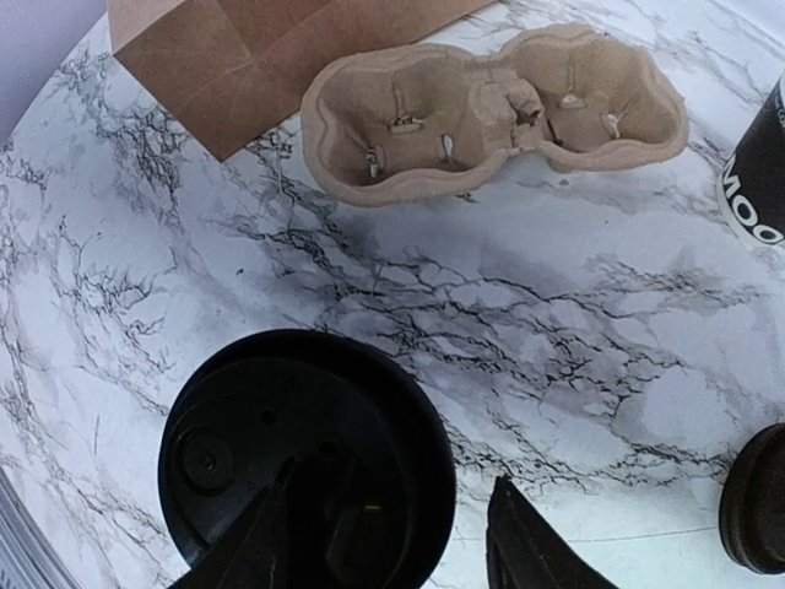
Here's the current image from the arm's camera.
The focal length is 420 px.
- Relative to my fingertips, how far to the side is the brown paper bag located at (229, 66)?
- left 8.8cm
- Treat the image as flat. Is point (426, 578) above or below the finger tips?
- below
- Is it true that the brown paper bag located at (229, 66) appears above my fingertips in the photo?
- yes
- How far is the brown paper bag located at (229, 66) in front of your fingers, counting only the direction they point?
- 18.5cm
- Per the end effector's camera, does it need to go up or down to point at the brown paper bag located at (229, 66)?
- up
